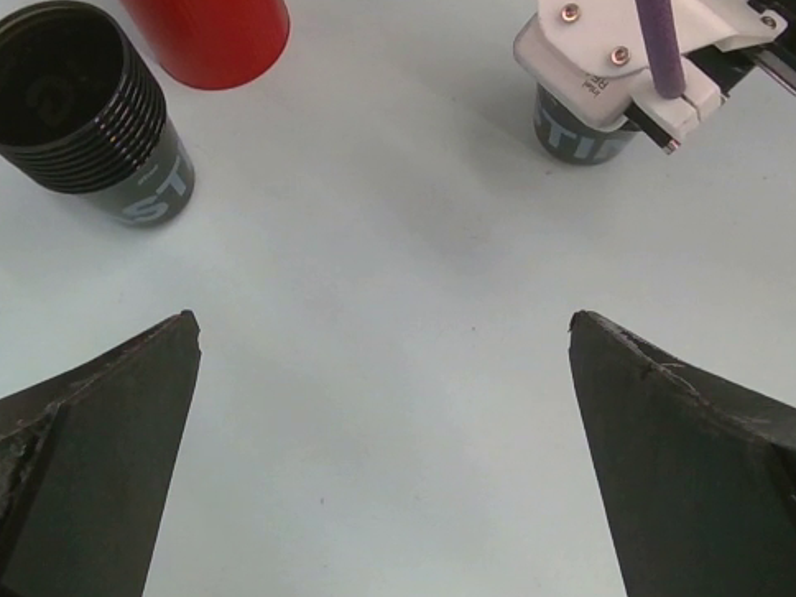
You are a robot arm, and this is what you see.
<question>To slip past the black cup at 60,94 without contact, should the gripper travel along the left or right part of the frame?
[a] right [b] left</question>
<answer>a</answer>
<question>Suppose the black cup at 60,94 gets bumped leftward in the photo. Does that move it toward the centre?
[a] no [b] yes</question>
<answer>a</answer>
